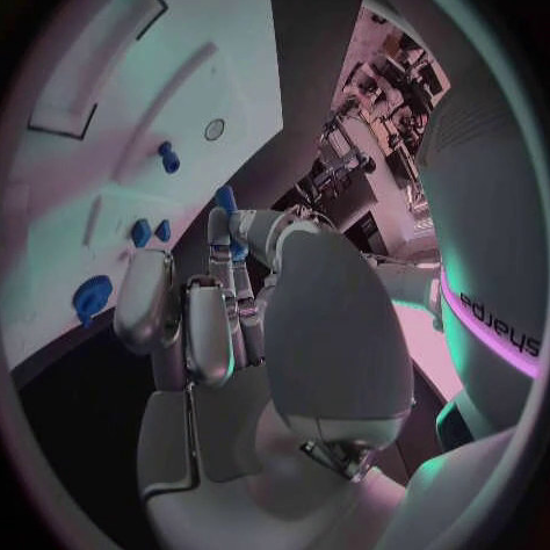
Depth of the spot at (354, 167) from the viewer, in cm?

115.4 cm

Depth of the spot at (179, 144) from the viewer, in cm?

9.9 cm

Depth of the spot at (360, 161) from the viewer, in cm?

110.8 cm

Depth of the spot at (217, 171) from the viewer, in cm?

17.6 cm

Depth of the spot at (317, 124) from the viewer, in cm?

25.7 cm

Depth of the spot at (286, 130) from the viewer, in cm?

21.0 cm

